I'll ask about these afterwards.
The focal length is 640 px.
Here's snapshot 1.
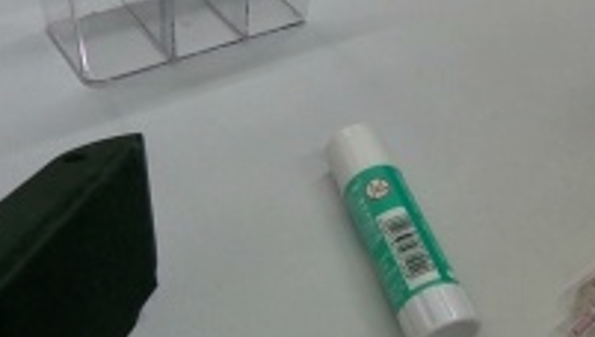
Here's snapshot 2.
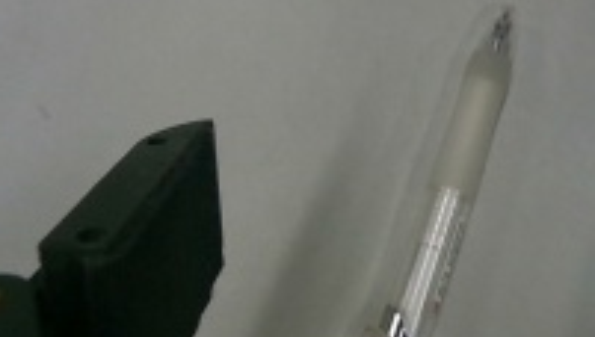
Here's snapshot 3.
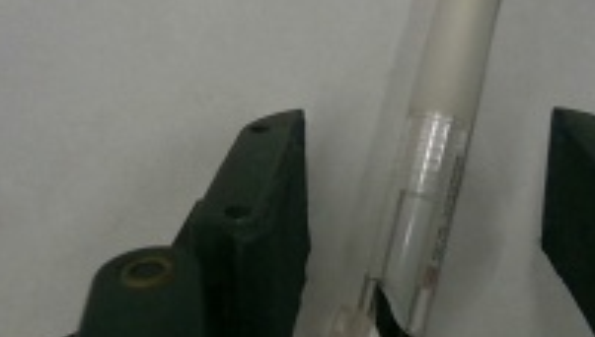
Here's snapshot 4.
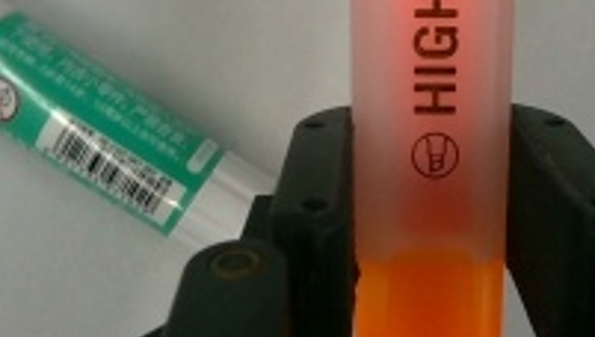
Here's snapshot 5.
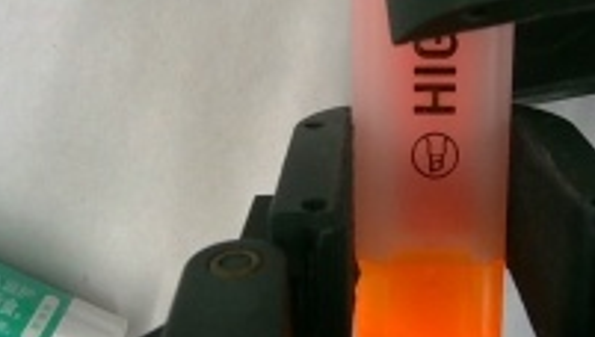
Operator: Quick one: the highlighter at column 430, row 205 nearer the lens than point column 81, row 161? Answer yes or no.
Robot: yes
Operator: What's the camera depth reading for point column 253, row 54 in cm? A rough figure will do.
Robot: 16
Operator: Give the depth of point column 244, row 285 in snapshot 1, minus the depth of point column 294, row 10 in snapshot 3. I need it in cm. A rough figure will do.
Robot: 12
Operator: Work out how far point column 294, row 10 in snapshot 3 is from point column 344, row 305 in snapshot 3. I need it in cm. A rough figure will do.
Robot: 6
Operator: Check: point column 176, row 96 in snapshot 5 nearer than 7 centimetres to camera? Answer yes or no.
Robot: no
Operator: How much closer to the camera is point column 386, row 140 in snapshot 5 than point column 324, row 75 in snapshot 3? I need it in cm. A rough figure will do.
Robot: 4
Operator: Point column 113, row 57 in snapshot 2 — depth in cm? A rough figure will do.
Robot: 17
